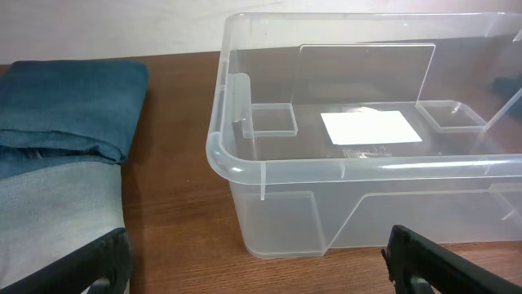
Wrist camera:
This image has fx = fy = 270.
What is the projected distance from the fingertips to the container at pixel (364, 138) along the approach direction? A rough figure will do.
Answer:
Counting only the direction the gripper points, the container is ahead of the jaw tips by 26 centimetres.
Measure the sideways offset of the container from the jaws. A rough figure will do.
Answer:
Measured sideways from the fingers, the position of the container is 14 centimetres right.
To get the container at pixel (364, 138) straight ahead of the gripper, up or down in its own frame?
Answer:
To aim directly at the container at pixel (364, 138), the end effector must shift, in its own frame, down.
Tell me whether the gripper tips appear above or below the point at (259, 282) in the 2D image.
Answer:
The gripper tips appear above the point at (259, 282) in the 2D image.
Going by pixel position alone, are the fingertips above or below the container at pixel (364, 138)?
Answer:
The fingertips appear below the container at pixel (364, 138) in the frame.
